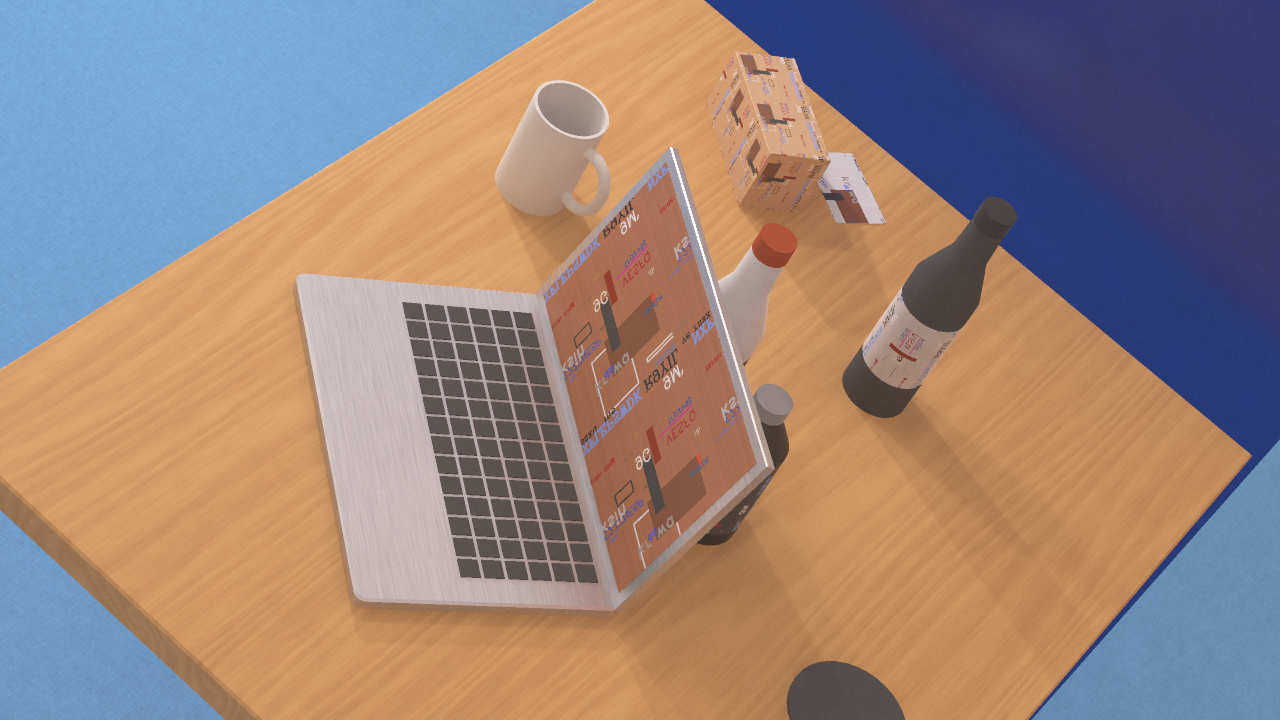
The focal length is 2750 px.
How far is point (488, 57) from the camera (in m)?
3.569
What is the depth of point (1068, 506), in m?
2.336
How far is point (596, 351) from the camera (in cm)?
214.7
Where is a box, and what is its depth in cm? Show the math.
Position in the image: (767, 132)
Edges: (742, 52), (793, 211)
Span in pixels = √((793 - 742)² + (211 - 52)²) = 167 px
Actual span ≈ 14.9 cm
Distance = focal length · actual span / span in pixels = 2750 · 14.9 / 167 = 245.4 cm
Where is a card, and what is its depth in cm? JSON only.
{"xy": [848, 192], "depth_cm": 249.0}
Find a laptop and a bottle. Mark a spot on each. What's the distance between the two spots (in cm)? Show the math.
Laptop: at (535, 420), depth ≈ 214.5 cm
Bottle: at (926, 316), depth ≈ 222.9 cm
Offset across the image ≈ 32.5 cm
Depth offset = 222.9 - 214.5 = 8.4 cm
Total distance = √(offset across the image² + depth offset²) = √(32.5² + 8.4²) = 33.6 cm
